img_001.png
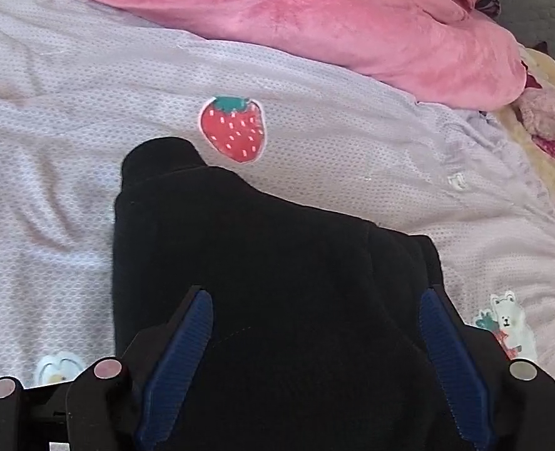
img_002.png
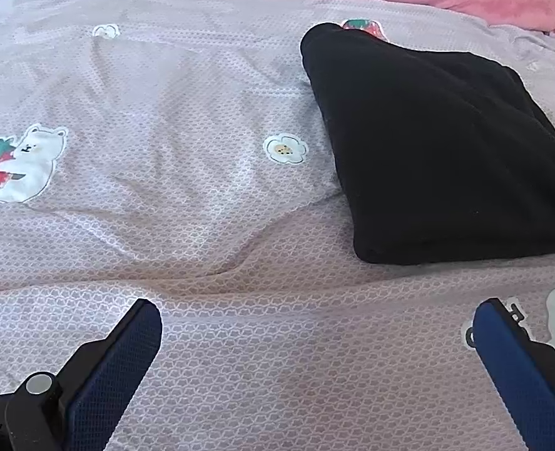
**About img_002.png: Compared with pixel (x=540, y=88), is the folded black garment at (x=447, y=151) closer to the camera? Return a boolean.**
True

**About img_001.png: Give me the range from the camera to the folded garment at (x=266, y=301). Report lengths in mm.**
195mm.

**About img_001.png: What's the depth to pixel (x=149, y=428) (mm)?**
69mm.

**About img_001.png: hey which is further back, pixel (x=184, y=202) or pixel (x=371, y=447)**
Pixel (x=184, y=202).

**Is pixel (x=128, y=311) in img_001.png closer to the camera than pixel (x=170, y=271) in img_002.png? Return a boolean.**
True

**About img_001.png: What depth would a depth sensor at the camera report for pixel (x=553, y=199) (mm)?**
539mm.

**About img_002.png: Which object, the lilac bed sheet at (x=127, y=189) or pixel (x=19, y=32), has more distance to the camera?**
Pixel (x=19, y=32).

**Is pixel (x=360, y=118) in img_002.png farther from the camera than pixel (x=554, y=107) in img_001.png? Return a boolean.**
False

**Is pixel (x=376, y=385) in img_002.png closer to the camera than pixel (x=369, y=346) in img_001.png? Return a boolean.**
True

